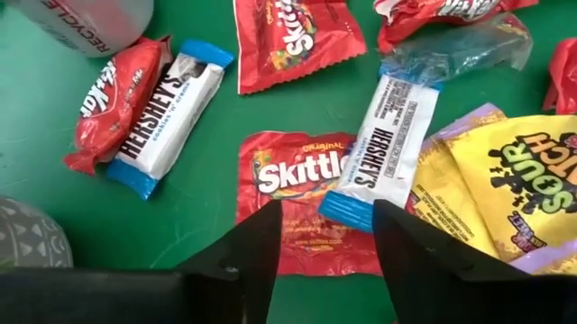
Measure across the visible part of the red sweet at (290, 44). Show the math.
Physical size: about 7.0 cm
Edges: (240, 47), (364, 41)
Apparent size = sqrt((364 - 240)^2 + (47 - 41)^2) = 124 px
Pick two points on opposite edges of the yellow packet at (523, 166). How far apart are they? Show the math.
Physical size: about 5.4 cm
Edges: (509, 120), (549, 244)
Apparent size = sqrt((549 - 509)^2 + (244 - 120)^2) = 130 px
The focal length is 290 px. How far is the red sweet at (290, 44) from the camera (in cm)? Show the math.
Distance from the camera = focal length * physical size / apparent size = 290 * 7.0 / 124 = 16.4 cm
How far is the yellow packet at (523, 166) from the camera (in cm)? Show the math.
Distance from the camera = focal length * physical size / apparent size = 290 * 5.4 / 130 = 12.0 cm
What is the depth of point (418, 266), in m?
0.071
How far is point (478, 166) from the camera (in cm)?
12.9
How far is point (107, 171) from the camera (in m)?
0.161
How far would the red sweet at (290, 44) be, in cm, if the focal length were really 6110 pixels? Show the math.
Distance from the camera = focal length * physical size / apparent size = 6110 * 7.0 / 124 = 344.9 cm
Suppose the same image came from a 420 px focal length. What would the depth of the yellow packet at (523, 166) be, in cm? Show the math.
Distance from the camera = focal length * physical size / apparent size = 420 * 5.4 / 130 = 17.4 cm
